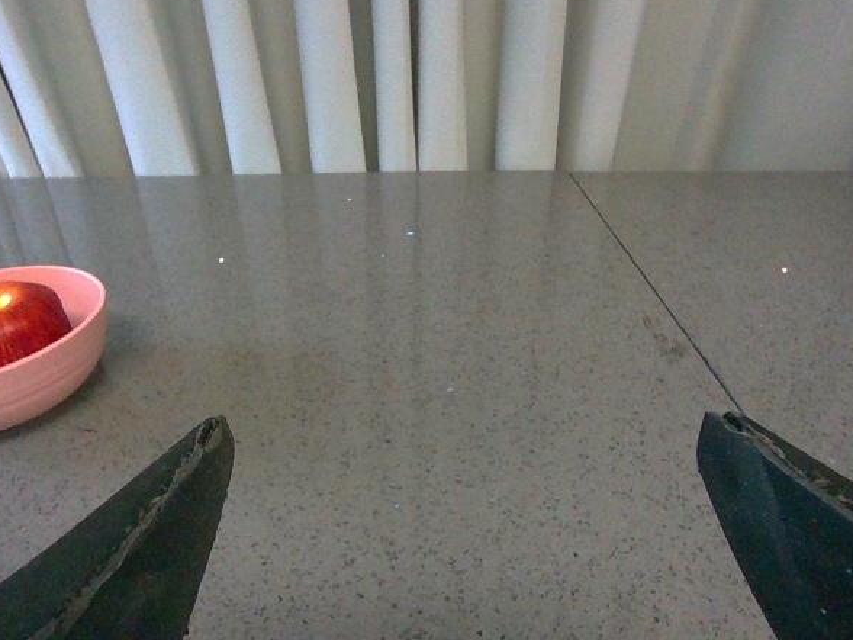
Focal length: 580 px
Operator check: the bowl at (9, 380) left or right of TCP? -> left
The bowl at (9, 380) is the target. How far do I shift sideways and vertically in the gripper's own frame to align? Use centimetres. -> left 20.6 cm and down 11.1 cm
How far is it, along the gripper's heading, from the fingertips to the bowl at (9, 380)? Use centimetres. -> around 15.2 cm
